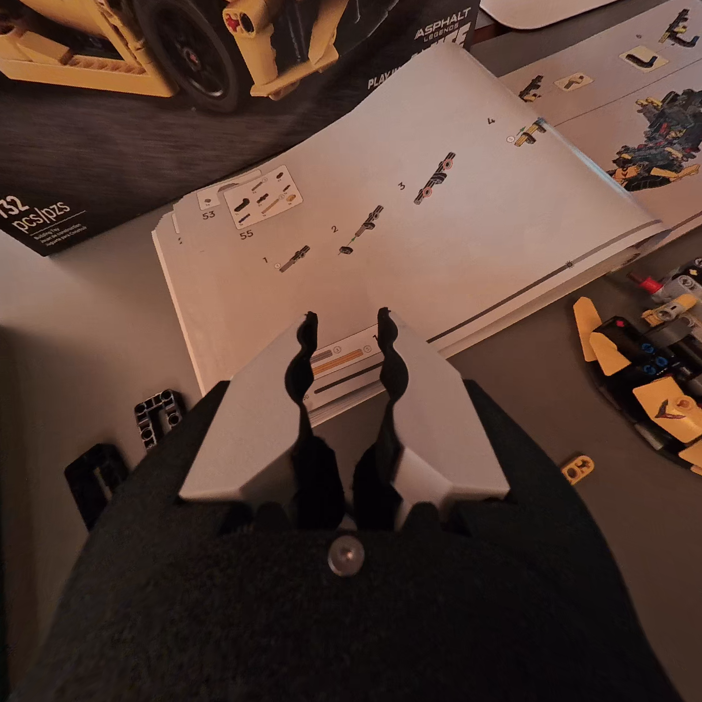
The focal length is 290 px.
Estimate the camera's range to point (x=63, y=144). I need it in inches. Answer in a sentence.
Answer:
The range from the camera to point (x=63, y=144) is 7.0 inches.
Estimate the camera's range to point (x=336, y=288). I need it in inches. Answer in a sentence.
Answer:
The range from the camera to point (x=336, y=288) is 7.6 inches.
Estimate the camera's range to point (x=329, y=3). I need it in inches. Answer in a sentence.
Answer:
The range from the camera to point (x=329, y=3) is 7.2 inches.
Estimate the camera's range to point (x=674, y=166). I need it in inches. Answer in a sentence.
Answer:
The range from the camera to point (x=674, y=166) is 8.0 inches.
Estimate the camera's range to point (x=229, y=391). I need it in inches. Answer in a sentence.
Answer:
The range from the camera to point (x=229, y=391) is 3.5 inches.
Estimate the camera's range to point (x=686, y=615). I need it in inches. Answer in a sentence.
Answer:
The range from the camera to point (x=686, y=615) is 5.0 inches.
